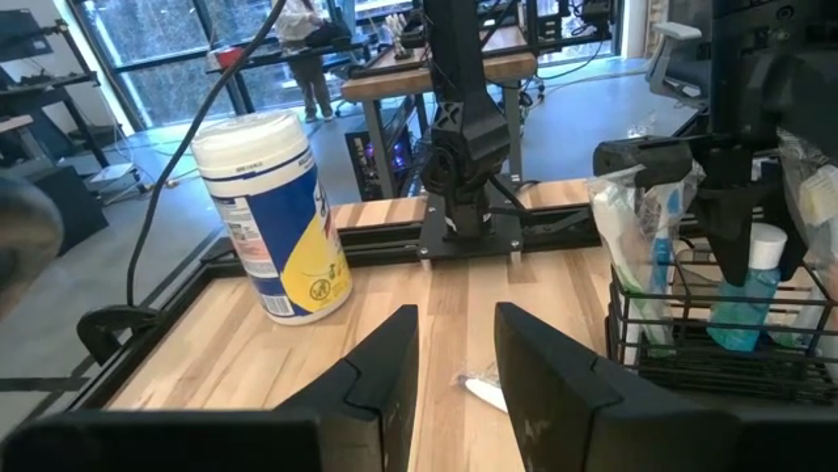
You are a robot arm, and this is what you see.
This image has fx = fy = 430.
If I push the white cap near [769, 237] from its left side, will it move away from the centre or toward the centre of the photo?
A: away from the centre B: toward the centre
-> A: away from the centre
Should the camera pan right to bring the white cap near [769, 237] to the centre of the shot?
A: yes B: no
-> A: yes
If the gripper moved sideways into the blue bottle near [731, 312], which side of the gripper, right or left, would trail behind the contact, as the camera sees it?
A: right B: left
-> B: left
